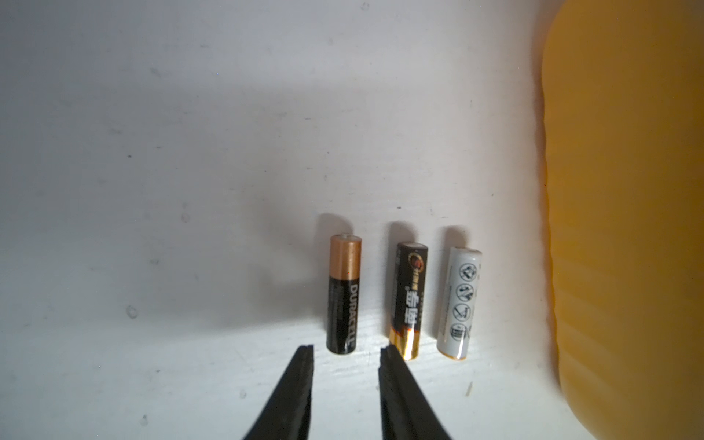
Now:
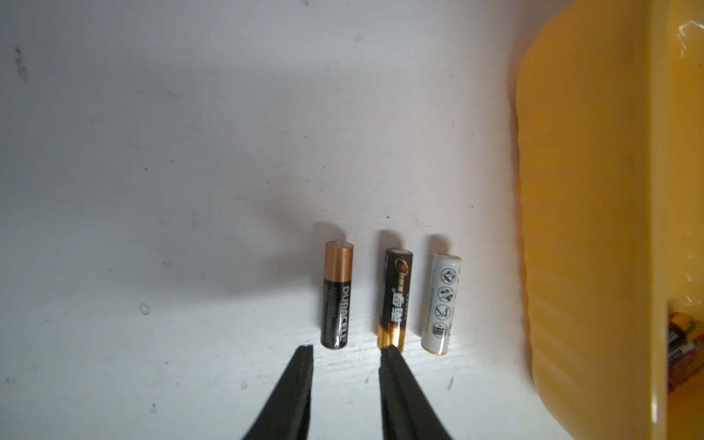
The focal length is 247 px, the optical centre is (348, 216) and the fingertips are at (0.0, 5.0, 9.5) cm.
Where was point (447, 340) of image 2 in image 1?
[466, 343]
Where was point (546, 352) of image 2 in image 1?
[574, 352]
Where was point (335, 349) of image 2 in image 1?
[343, 354]
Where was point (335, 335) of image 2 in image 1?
[343, 340]
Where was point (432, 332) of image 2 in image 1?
[450, 335]
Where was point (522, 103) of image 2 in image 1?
[550, 76]
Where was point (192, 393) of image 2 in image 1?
[187, 403]
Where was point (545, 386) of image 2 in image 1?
[573, 389]
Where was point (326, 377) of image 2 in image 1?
[333, 384]
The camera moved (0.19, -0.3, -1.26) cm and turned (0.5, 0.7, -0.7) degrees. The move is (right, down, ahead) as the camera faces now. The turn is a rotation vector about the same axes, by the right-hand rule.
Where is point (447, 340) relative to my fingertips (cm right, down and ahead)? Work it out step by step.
In image 1: (466, 343)
Lens distortion: small
Corrected for the turn = (466, 343) rotated by (-0.5, -0.7, 0.7) degrees = (461, 346)
Parallax in x = 461 − 447 = 14 px
Pixels from centre = 461 − 348 = 113 px
Depth = (focal length × move right − pixels from centre × move ahead) / parallax = (247 × 0.19 − 113 × (-1.26)) / 14 = (46.93 − (-142.38)) / 14 = 189.31 / 14 = 13.5 cm
Right of the camera ≈ 5.4 cm
Down from the camera ≈ 6.4 cm
Offset = (right, down, depth) − fingertips = (5.4, 6.4, 13.5) − (0.0, 5.0, 9.5) = (5.4, 1.4, 4.0) cm
Between the fingers? no
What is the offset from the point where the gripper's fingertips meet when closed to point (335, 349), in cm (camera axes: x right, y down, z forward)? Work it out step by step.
In image 1: (343, 354)
Lens distortion: small
Corrected for the turn = (343, 354) rotated by (-0.5, -0.7, 0.7) degrees = (338, 357)
Parallax in y = 357 − 349 = 8 px, too small to triangulate
Depth by eye ≈ 12.2 cm
Right of the camera ≈ -0.6 cm
Down from the camera ≈ 6.2 cm
Offset = (right, down, depth) − fingertips = (-0.6, 6.2, 12.2) − (0.0, 5.0, 9.5) = (-0.6, 1.2, 2.7) cm
Between the fingers? no
